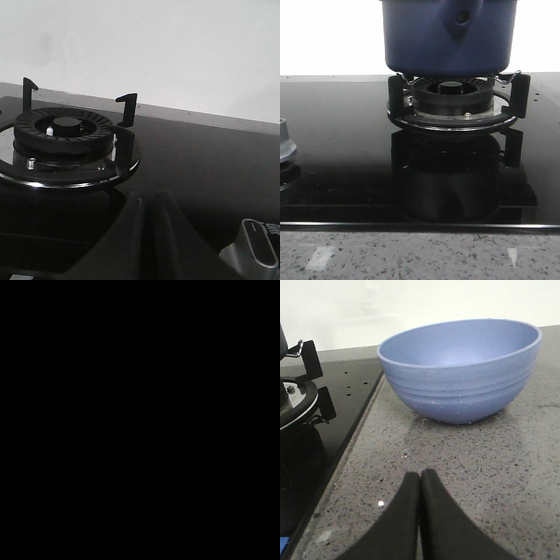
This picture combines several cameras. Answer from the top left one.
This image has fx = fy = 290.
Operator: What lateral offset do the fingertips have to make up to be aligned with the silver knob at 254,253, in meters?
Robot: right 0.062 meters
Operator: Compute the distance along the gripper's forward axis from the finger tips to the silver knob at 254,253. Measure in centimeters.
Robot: 3.9 centimeters
